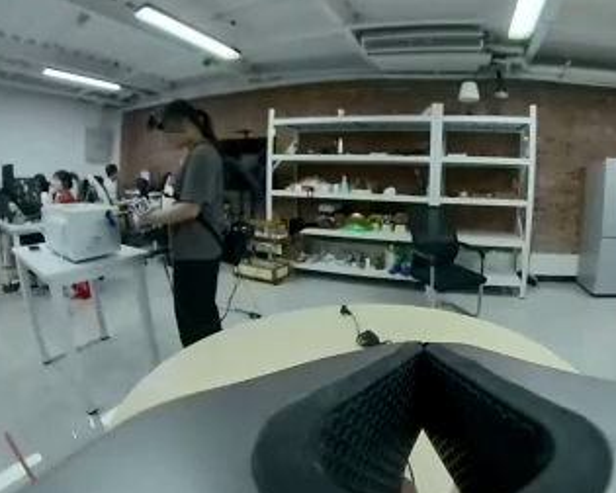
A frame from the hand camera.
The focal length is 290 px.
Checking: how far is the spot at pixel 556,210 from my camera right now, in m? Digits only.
2.557
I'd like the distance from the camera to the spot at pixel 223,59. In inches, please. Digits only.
123.0
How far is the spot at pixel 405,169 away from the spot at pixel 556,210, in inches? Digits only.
74.6
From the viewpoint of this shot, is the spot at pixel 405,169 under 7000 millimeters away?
Yes.
